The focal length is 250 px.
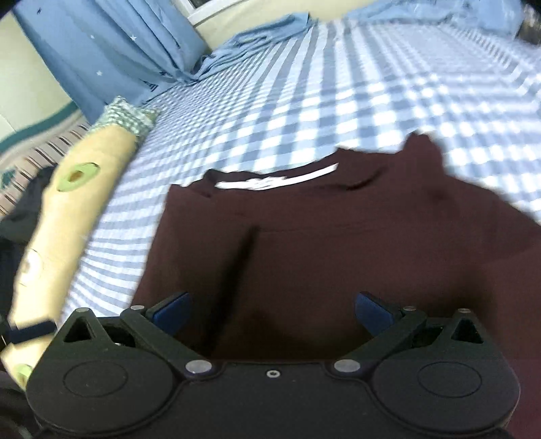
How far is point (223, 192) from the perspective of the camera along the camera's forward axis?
14.00 inches

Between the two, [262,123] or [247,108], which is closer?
[262,123]

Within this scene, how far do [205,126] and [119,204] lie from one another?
0.983 ft

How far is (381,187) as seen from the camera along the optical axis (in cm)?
23.9

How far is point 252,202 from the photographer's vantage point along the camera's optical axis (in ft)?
1.059

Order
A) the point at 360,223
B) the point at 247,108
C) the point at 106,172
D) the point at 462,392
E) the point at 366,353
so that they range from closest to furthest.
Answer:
the point at 462,392 < the point at 366,353 < the point at 360,223 < the point at 247,108 < the point at 106,172

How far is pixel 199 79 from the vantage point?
0.890 m

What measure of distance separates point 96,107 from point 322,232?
65.63 inches

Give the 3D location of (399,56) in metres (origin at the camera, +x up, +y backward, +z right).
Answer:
(0.386, -0.402, 0.274)

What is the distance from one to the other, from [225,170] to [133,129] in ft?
1.795

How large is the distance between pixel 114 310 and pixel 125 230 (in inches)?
7.41

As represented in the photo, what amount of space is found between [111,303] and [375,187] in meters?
0.445

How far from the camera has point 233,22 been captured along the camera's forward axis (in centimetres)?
80.3

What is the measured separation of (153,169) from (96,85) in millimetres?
1113

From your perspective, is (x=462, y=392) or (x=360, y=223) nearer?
(x=462, y=392)

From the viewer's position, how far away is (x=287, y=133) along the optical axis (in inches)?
15.34

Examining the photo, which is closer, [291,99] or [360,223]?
[360,223]

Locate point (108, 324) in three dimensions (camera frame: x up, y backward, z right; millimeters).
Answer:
(-32, -71, -58)

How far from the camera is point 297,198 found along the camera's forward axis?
0.295 m

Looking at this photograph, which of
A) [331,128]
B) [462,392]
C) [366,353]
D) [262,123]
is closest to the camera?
[462,392]

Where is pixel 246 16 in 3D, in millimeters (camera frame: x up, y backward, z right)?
(918, -778, -117)

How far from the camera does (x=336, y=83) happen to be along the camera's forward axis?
42.4 cm

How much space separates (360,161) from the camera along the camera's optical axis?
10.90 inches
